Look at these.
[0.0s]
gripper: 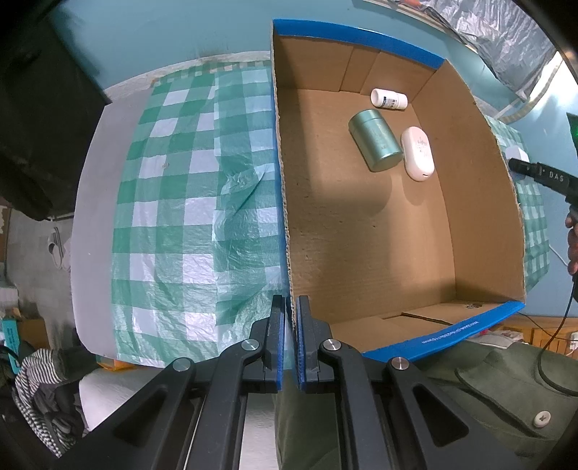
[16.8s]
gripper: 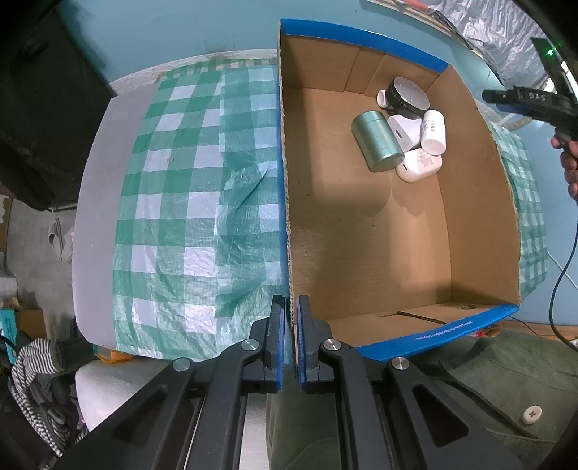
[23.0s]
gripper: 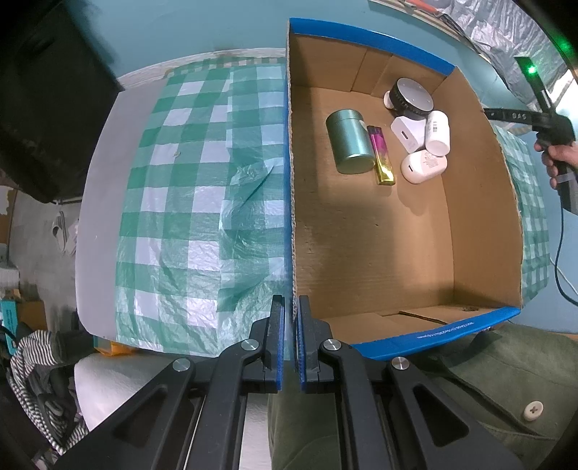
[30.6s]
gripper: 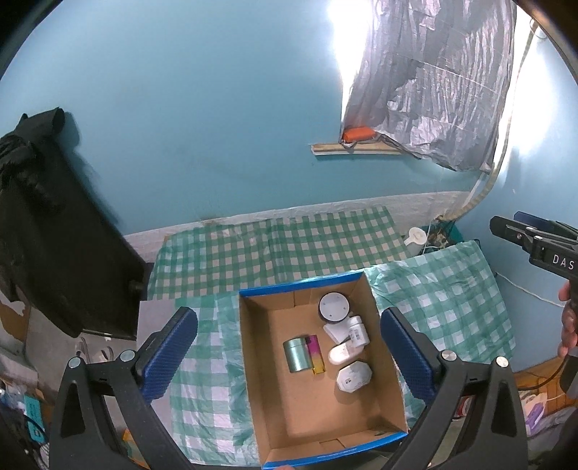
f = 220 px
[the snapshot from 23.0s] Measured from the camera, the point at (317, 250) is 22.3cm away.
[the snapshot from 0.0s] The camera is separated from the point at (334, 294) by 21.4cm.
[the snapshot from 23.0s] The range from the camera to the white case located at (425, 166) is 21.7cm.
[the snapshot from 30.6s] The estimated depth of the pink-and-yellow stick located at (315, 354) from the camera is 39.0cm.
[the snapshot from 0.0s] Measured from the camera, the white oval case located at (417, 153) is 21.6cm away.
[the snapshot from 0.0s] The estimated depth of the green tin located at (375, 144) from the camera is 20.3cm.
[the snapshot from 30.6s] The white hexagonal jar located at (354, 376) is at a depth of 34.7cm.
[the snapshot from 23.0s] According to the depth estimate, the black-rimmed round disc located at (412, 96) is 20.0cm from the camera.
